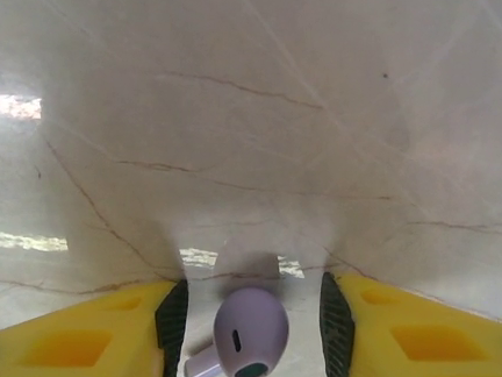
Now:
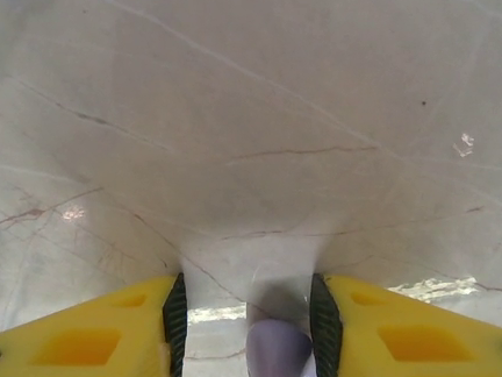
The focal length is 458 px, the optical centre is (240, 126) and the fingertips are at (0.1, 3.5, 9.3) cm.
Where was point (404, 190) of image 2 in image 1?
[330, 160]
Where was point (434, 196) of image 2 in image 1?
[354, 174]
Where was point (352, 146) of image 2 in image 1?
[299, 98]
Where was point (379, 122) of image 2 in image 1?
[335, 82]
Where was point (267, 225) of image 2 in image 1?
[176, 159]
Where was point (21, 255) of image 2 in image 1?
out of view
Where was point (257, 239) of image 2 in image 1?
[158, 172]
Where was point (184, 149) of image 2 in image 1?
[109, 42]
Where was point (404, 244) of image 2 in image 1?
[307, 215]
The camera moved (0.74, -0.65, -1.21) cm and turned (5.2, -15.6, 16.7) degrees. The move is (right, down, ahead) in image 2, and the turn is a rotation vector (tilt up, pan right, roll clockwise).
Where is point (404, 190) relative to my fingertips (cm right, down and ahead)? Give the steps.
In image 1: (330, 160)
Lens distortion: small
With the camera's turn undone = (330, 160) rotated by (-5.2, 15.6, -16.7) degrees = (484, 157)
Shift in x = 484 − 404 = 80 px
Pixels from centre = 484 − 240 = 244 px
Depth = (focal length × move right − pixels from centre × move ahead) / shift = (458 × 0.74 − 244 × (-1.21)) / 80 = (338.92 − (-295.24)) / 80 = 634.16 / 80 = 7.9 cm
Right of the camera = (x − centre x) × depth / focal length = (404 − 240) × 7.9 / 458 = 2.8 cm
Down from the camera = (y − centre y) × depth / focal length = (190 − 126) × 7.9 / 458 = 1.1 cm
From the fingertips = (right, down, depth) − fingertips = (2.8, 1.1, 7.9) − (0.1, 3.5, 9.3) = (2.7, -2.4, -1.4) cm
Between the fingers? no
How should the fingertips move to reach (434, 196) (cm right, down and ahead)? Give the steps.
In image 1: (354, 174)
Lens distortion: small
With the camera's turn undone = (354, 174) rotated by (-5.2, 15.6, -16.7) degrees = (518, 165)
Shift in x = 518 − 434 = 84 px
Pixels from centre = 518 − 240 = 278 px
Depth = (focal length × move right − pixels from centre × move ahead) / shift = (458 × 0.74 − 278 × (-1.21)) / 84 = (338.92 − (-336.38)) / 84 = 675.3 / 84 = 8.0 cm
Right of the camera = (x − centre x) × depth / focal length = (434 − 240) × 8.0 / 458 = 3.4 cm
Down from the camera = (y − centre y) × depth / focal length = (196 − 126) × 8.0 / 458 = 1.2 cm
From the fingertips = (right, down, depth) − fingertips = (3.4, 1.2, 8.0) − (0.1, 3.5, 9.3) = (3.3, -2.3, -1.3) cm
Between the fingers? no
